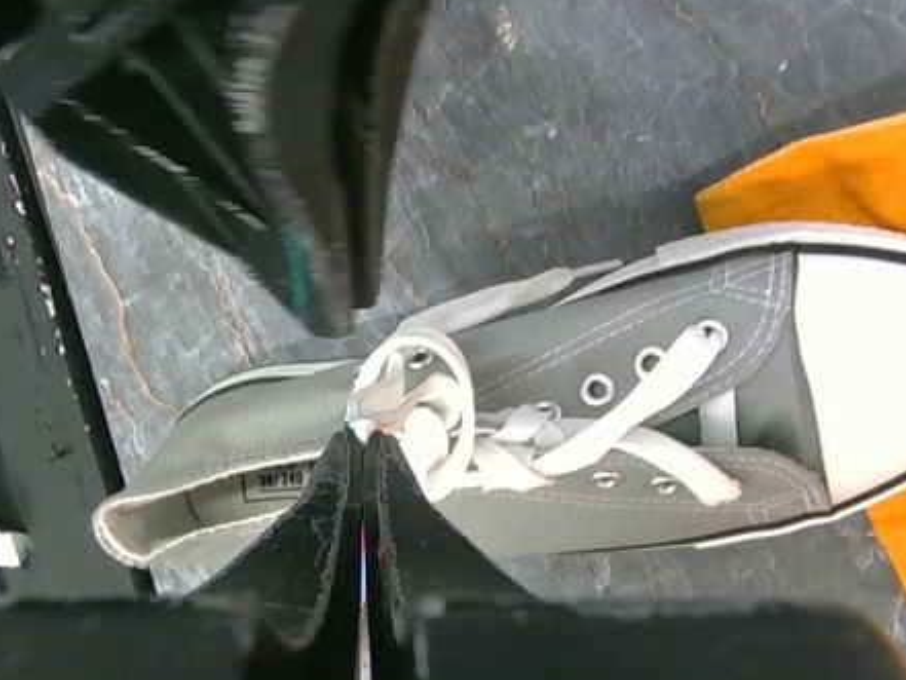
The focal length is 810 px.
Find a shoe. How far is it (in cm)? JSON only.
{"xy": [757, 381], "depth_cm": 21.3}
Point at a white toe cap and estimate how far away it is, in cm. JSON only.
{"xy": [902, 350], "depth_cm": 20.4}
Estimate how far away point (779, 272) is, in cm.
21.1
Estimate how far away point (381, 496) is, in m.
0.11
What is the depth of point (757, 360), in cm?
20.6
